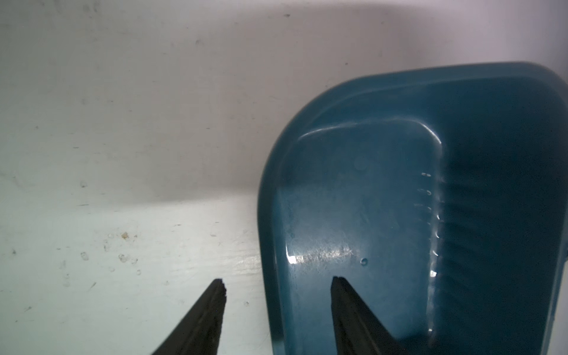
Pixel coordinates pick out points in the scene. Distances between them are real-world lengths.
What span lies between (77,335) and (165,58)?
7.25 inches

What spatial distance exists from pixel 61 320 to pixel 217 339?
13.3 cm

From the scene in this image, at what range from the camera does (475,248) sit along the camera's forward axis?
0.460ft

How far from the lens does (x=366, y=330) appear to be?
6.3cm

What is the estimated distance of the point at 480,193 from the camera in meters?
0.13

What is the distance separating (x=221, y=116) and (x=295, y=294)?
135 millimetres

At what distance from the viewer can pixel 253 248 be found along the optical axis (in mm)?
149

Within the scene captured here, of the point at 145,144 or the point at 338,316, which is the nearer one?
the point at 338,316

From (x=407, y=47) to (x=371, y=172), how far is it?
8.5 cm

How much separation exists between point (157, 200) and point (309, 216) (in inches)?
4.04

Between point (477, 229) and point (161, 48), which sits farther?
point (477, 229)

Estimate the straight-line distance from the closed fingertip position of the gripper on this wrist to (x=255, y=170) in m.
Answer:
0.07

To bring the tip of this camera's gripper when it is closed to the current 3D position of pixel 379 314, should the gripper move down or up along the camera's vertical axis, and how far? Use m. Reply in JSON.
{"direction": "down", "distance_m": 0.059}

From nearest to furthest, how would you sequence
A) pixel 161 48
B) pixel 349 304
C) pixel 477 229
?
pixel 349 304, pixel 161 48, pixel 477 229

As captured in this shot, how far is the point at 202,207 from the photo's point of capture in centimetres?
13.6

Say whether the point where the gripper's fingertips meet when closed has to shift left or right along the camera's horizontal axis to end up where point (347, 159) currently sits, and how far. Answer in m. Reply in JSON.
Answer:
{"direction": "right", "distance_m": 0.045}

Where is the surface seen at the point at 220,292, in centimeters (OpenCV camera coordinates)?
(-2.7, 4.8, 8.7)

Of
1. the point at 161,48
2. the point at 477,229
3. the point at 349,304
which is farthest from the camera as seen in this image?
the point at 477,229

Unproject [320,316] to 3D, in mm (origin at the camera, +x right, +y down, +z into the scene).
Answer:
(32, 109, 163)

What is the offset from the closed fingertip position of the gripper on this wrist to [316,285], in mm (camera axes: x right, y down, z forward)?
(28, 31, 61)

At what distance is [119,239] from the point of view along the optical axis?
0.13 m

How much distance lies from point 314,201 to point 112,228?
0.13 m

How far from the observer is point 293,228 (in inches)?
5.65

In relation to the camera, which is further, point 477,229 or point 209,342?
point 477,229

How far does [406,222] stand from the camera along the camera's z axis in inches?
6.05

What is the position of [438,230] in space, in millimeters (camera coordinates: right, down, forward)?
(125, 41, 158)

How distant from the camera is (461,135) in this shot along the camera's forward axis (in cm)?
12.9
